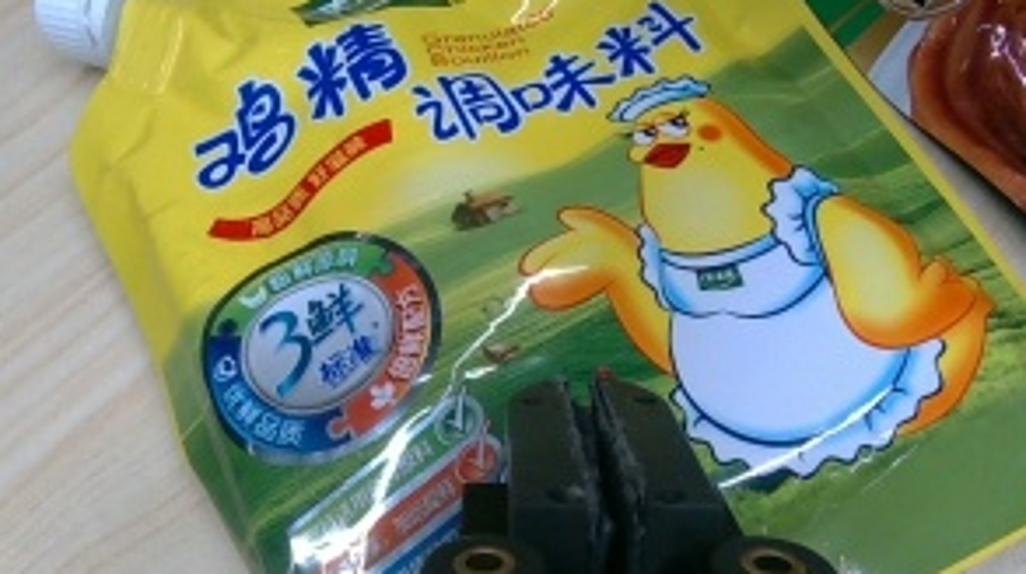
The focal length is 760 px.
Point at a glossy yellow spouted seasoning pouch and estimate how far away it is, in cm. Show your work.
Location: (456, 187)
Opposite edges: (150, 341), (976, 233)
Size in pixels = √((976 - 150)² + (341 - 233)²) = 833 px
Real size ≈ 15.1 cm
Distance from the camera = focal length × real size / size in pixels = 760 × 15.1 / 833 = 13.8 cm
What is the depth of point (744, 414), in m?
0.11
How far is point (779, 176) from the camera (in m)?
0.13
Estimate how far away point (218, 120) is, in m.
0.15
